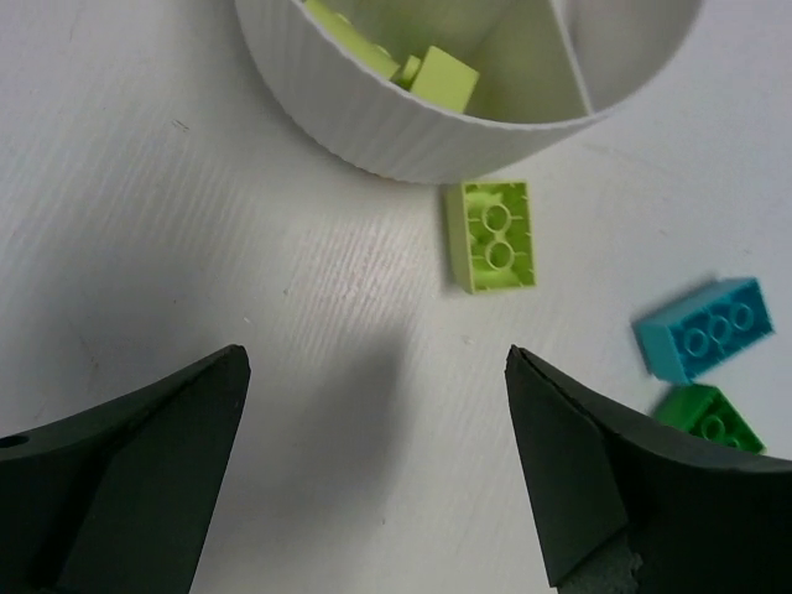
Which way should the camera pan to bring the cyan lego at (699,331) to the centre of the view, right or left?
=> Right
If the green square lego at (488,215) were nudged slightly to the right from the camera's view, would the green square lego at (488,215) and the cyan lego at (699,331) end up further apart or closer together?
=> Closer together
